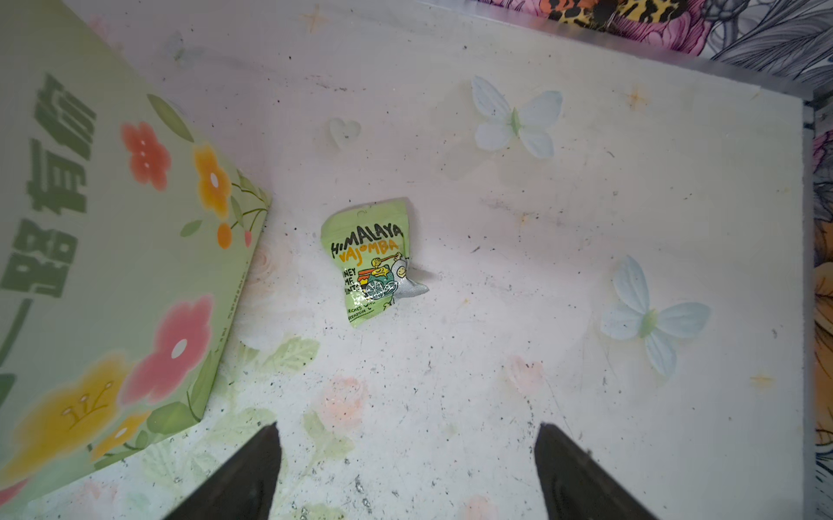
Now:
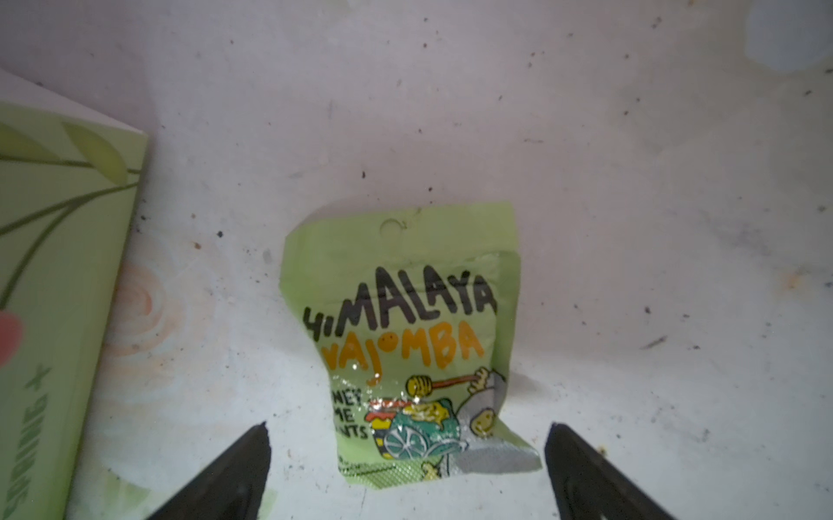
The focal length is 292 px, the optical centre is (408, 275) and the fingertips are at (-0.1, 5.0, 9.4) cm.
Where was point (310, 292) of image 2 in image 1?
[333, 237]
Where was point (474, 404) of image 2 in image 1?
[396, 265]
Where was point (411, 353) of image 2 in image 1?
[372, 250]
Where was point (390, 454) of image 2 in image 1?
[369, 296]
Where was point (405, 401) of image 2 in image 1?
[372, 268]
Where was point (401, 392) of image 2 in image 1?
[370, 266]
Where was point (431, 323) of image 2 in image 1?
[378, 240]
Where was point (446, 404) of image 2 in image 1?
[387, 267]
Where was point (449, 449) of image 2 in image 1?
[392, 292]
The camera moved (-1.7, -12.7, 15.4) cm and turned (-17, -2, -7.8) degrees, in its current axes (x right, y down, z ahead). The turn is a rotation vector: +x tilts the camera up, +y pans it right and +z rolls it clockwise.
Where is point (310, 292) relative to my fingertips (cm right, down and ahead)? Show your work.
In image 1: (333, 237)
Lens distortion: small
Without the rotation = (333, 237) rotated by (17, 2, 7.8) degrees = (350, 133)
Parallax in y = 133 - 292 = -159 px
Pixels from centre = 133 - 275 = -142 px
Depth = (focal length * move down - pixels from centre * move ahead) / parallax = (292 * (-12.7) - (-142) * 15.4) / (-159) = (-3708.4 - (-2186.8)) / (-159) = -1521.6 / (-159) = 9.6 cm
Right of the camera = (x - centre x) * depth / focal length = (310 - 408) * 9.6 / 292 = -3.2 cm
Down from the camera = (y - centre y) * depth / focal length = (292 - 275) * 9.6 / 292 = 0.6 cm
Offset = (right, down, depth) - fingertips = (-3.2, 0.6, 9.6) - (-0.1, 5.0, 9.4) = (-3.1, -4.4, 0.2) cm
Between the fingers? no
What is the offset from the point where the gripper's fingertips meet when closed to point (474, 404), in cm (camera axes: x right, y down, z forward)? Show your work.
In image 1: (396, 265)
Lens distortion: small
Without the rotation = (396, 265) rotated by (17, 2, 7.8) degrees = (414, 174)
Parallax in y = 174 - 404 = -230 px
Pixels from centre = 174 - 275 = -101 px
Depth = (focal length * move down - pixels from centre * move ahead) / parallax = (292 * (-12.7) - (-101) * 15.4) / (-230) = (-3708.4 - (-1555.4)) / (-230) = -2153 / (-230) = 9.4 cm
Right of the camera: about 2.1 cm
Down from the camera: about 3.9 cm
Offset = (right, down, depth) - fingertips = (2.1, 3.9, 9.4) - (-0.1, 5.0, 9.4) = (2.2, -1.1, 0.0) cm
Between the fingers? maybe
